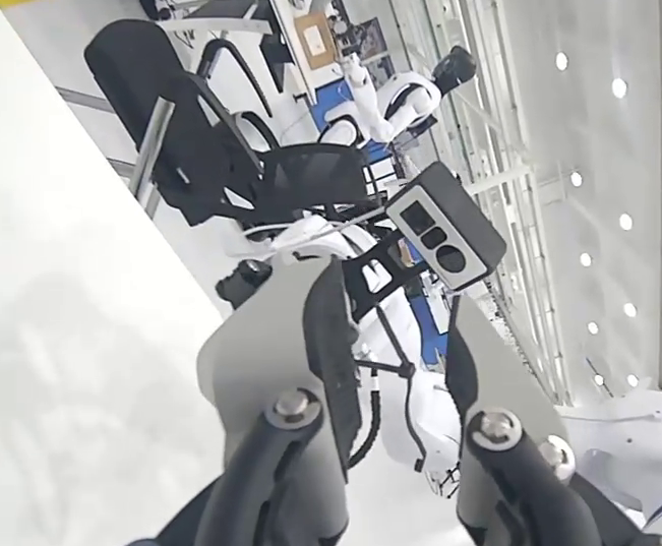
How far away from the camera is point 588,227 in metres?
5.967

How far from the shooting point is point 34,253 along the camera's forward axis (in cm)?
44.8

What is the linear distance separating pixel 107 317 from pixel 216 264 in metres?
2.179

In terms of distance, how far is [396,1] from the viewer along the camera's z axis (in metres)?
5.972

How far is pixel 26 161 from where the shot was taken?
0.487m

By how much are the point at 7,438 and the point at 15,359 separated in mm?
62

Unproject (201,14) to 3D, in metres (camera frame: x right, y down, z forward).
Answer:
(-0.643, -1.295, 2.587)

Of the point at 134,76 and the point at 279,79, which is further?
the point at 279,79

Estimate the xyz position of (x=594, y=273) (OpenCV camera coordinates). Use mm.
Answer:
(3511, -18, 6102)

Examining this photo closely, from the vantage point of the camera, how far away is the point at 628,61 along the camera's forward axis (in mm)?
4217

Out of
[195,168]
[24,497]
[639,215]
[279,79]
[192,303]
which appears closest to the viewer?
[24,497]

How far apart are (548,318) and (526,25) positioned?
3.774 meters

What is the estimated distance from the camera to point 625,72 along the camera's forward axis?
14.081 ft

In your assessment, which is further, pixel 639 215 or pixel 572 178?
pixel 572 178

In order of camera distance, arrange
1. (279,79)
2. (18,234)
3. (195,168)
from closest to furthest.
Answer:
(18,234) → (195,168) → (279,79)

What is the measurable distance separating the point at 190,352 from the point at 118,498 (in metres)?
0.227

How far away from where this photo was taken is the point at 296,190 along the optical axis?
1.470 metres

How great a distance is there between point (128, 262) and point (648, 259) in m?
5.871

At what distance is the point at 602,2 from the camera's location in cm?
427.7

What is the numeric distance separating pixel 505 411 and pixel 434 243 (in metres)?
0.189

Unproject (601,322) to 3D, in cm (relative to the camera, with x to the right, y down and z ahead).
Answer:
(371.2, 67.1, 622.7)

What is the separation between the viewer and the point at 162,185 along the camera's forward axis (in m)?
1.203

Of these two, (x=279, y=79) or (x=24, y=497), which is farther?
(x=279, y=79)
